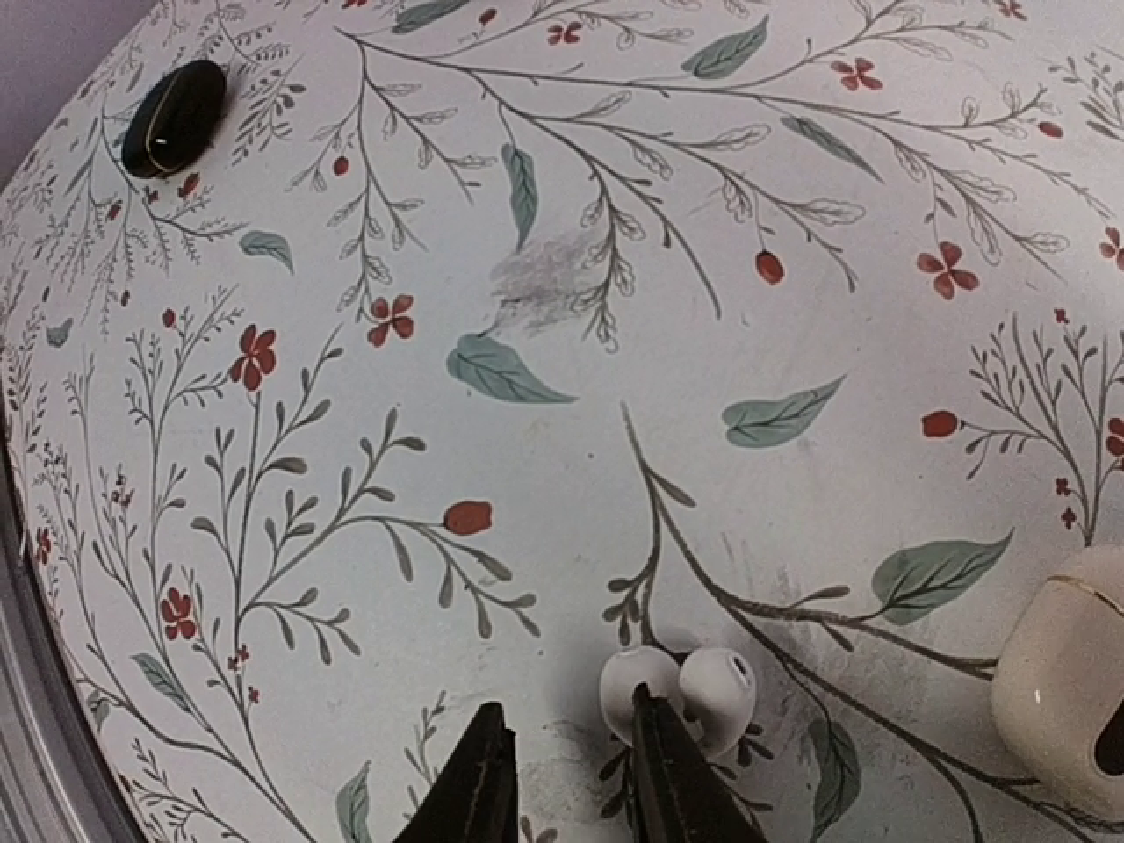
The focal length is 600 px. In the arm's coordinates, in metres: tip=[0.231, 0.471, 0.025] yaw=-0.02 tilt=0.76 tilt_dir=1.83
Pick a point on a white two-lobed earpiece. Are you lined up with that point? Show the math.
White two-lobed earpiece: pixel (715, 684)
Where the gripper would land if it went straight down: (593, 707)
Error right in the image ≈ 0.025 m
Error up in the image ≈ 0.005 m
Image right, in the arm's axes = (cos(yaw), sin(yaw)) = (cos(-0.02), sin(-0.02)) = (1.000, -0.020)
Image up, in the arm's axes = (-sin(yaw), cos(yaw)) = (0.020, 1.000)
Move = error right × image right + error up × image up = 0.025 × (1.000, -0.020) + 0.005 × (0.020, 1.000) = (0.025, 0.005) m
Target = tip + move = (0.231, 0.471) + (0.025, 0.005) = (0.256, 0.476) m
Length of the move = √(0.025² + 0.005²) = 0.025 m
Lined up (within 0.02 m)? 0.025 ≥ 0.02, so no
